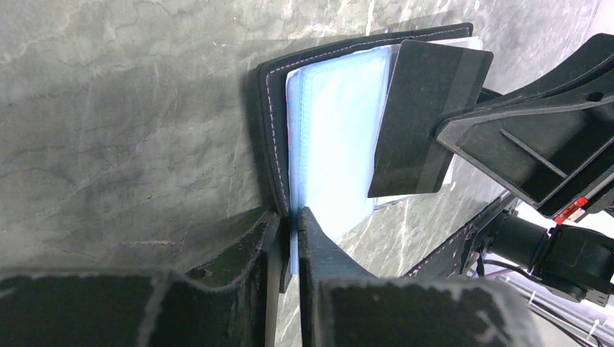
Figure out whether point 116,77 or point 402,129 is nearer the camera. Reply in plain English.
Looking at point 402,129 and point 116,77, what sits nearer the lens is point 116,77.
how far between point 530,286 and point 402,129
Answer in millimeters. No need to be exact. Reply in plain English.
The distance from point 530,286 to point 402,129 is 756 mm.
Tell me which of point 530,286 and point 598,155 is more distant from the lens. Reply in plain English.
Of point 530,286 and point 598,155, the more distant from the viewpoint is point 530,286.
